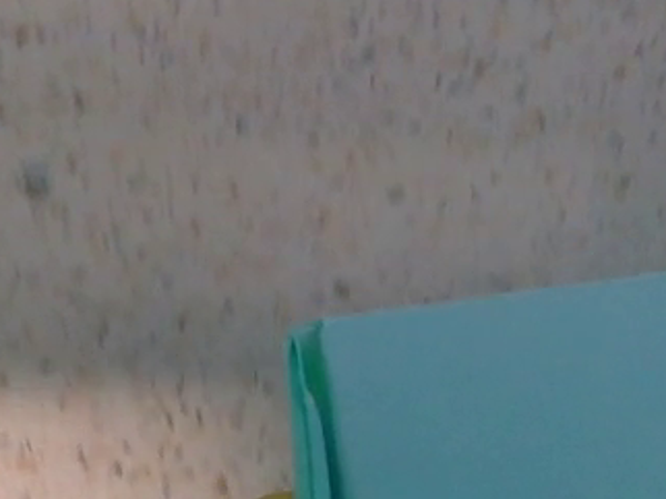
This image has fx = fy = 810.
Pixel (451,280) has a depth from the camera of 20cm.
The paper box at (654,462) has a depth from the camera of 7cm.
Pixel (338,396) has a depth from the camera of 8cm.
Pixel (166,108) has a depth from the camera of 18cm.
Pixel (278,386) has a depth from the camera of 18cm.
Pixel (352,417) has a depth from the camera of 8cm.
